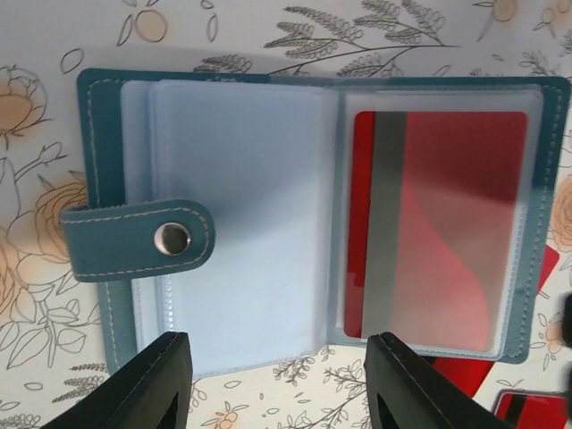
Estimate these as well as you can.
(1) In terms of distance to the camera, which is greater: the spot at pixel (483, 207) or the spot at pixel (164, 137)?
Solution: the spot at pixel (483, 207)
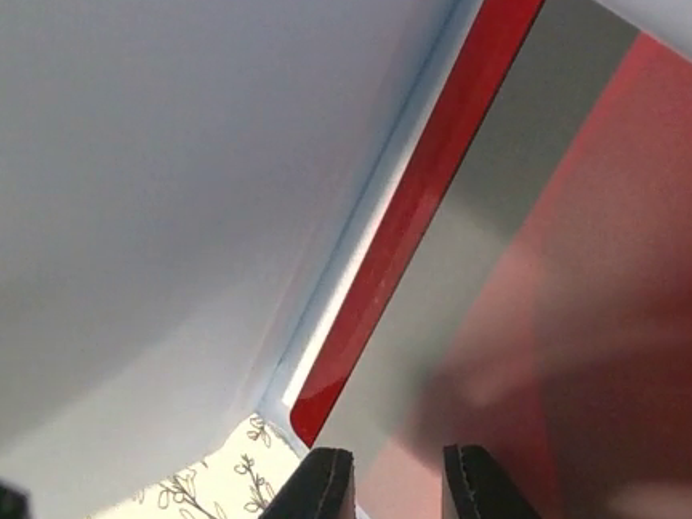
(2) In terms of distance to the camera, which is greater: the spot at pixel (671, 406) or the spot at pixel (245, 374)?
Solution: the spot at pixel (245, 374)
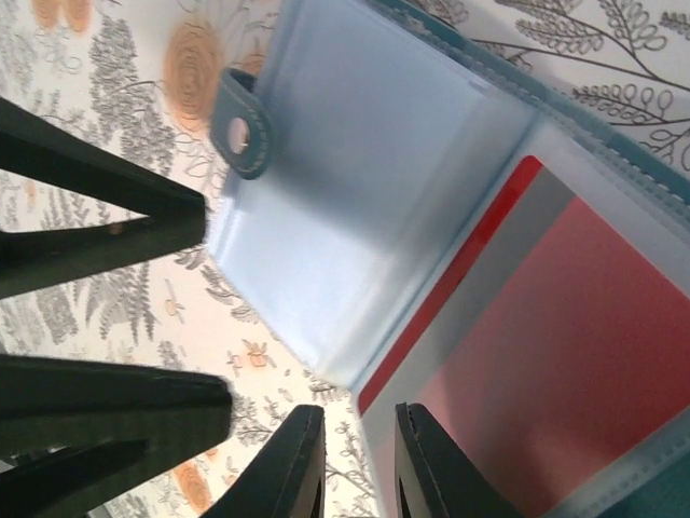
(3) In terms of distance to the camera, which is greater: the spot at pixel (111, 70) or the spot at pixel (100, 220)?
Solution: the spot at pixel (100, 220)
